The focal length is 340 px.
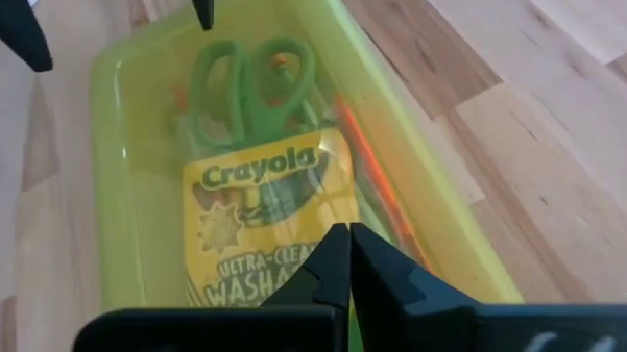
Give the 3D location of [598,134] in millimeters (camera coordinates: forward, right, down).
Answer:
(157, 137, -20)

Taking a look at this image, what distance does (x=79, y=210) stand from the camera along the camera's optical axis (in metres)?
0.221

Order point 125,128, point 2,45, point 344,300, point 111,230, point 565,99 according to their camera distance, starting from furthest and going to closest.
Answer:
1. point 2,45
2. point 125,128
3. point 111,230
4. point 565,99
5. point 344,300

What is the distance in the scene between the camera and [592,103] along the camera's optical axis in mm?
163

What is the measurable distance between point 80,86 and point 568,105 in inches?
13.02

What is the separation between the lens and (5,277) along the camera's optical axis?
0.216m

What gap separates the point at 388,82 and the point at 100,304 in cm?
20.8

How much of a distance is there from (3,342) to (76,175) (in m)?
0.105

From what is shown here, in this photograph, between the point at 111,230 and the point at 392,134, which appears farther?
the point at 111,230

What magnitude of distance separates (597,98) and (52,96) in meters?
0.368

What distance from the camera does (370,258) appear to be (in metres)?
0.078

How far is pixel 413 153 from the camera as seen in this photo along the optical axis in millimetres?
166

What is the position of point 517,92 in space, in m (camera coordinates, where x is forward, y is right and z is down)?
(0.175, 0.108, -0.044)

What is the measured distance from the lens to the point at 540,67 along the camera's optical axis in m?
0.177

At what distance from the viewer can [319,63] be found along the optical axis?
194mm

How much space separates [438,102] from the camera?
0.606 feet

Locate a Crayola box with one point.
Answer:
(267,216)

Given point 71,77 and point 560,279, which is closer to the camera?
point 560,279
